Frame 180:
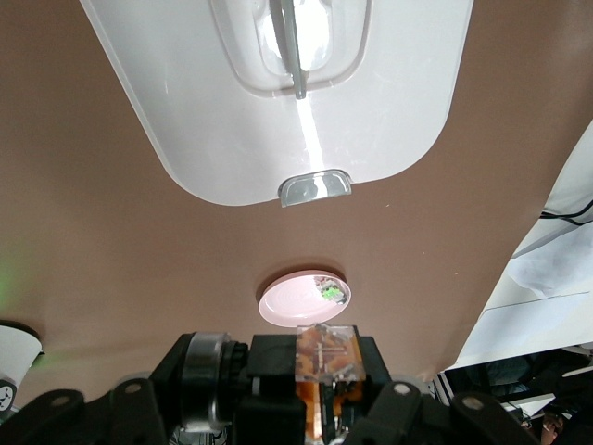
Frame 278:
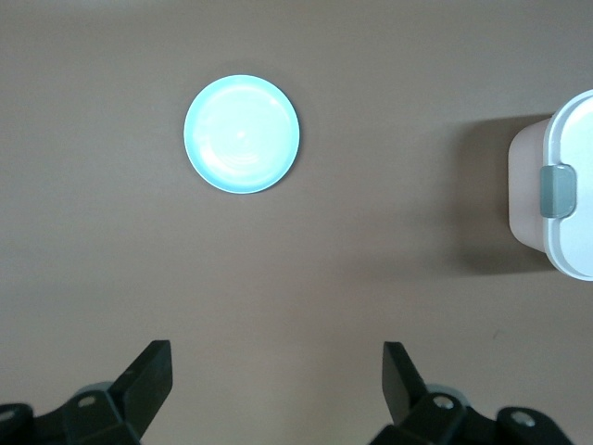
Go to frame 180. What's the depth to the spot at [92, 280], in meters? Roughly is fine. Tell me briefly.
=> About 0.60m from the camera.
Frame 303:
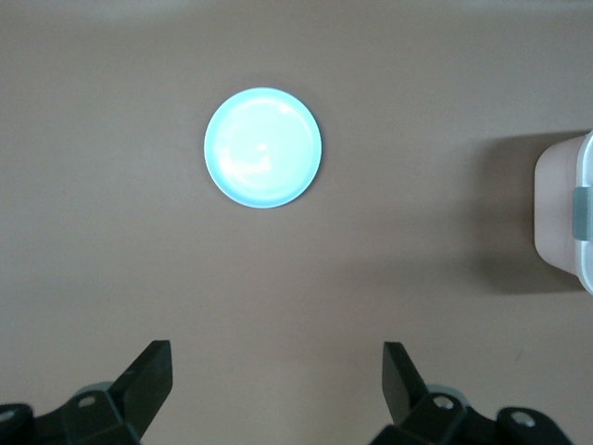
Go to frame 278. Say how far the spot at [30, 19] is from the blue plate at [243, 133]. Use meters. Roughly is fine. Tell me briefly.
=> Somewhere around 0.39m.
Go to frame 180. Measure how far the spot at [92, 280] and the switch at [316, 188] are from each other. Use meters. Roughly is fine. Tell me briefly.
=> Around 0.47m, point to point.
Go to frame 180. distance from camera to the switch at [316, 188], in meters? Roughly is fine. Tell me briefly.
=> It's 0.32m away.
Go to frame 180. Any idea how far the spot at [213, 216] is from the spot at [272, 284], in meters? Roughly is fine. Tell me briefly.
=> Close to 0.20m.
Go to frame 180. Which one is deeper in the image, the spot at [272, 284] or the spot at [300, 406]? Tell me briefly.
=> The spot at [272, 284], I'd say.
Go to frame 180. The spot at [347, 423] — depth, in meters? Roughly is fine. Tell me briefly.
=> Depth: 0.11m.
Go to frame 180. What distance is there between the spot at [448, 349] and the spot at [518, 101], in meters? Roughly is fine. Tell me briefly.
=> Somewhere around 0.82m.
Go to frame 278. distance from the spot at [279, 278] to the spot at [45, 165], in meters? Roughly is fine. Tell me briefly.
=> Close to 0.44m.
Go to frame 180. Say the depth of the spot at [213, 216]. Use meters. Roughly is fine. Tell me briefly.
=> Depth: 0.53m.
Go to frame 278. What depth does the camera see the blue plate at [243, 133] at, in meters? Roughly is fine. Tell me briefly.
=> About 0.58m from the camera.
